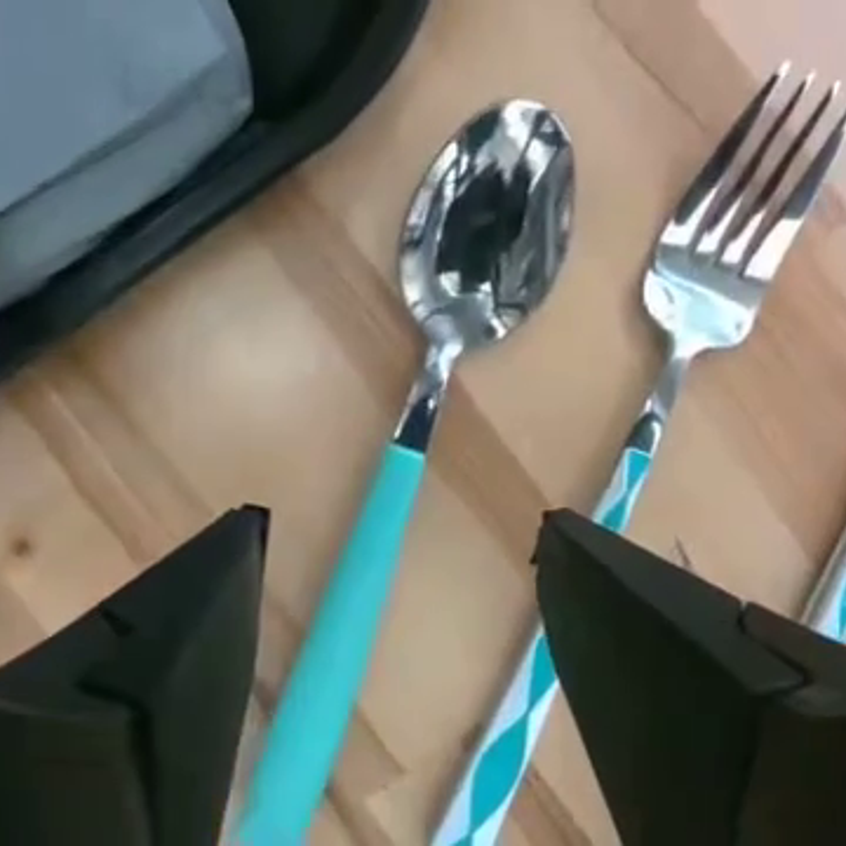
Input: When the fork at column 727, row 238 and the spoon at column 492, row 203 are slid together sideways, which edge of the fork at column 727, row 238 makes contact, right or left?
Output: Left
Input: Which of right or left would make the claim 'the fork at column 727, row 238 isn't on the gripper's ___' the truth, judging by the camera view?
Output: Left
